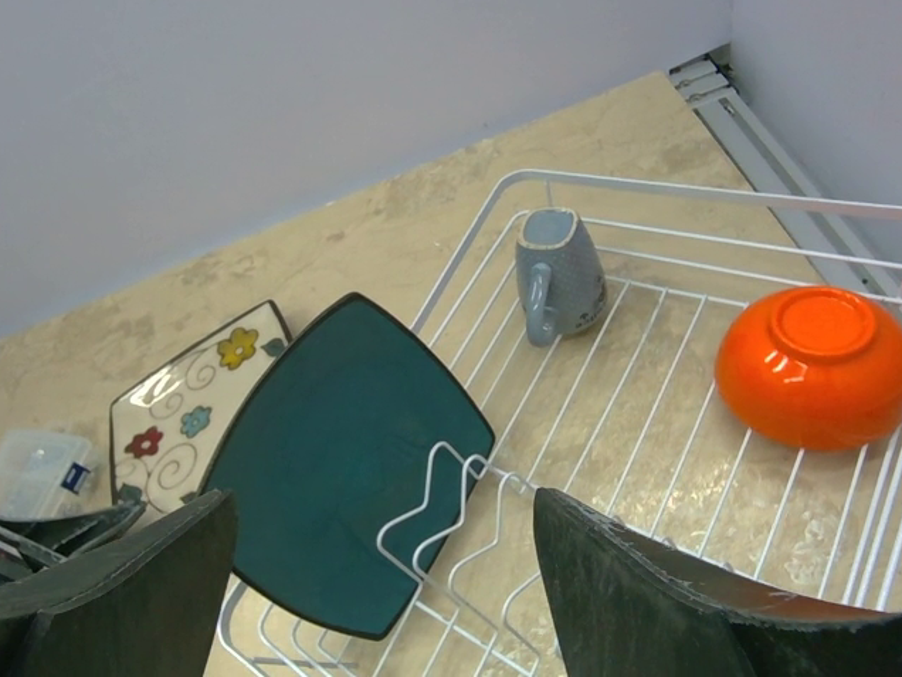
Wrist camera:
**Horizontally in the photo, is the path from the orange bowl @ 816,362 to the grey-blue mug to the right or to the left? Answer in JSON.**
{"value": "left"}

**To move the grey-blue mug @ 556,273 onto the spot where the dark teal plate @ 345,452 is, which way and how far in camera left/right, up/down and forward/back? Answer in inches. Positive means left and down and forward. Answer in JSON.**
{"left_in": 5.8, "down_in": 4.7, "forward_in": -2.4}

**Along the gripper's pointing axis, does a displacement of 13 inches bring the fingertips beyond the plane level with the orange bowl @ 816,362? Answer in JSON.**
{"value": true}

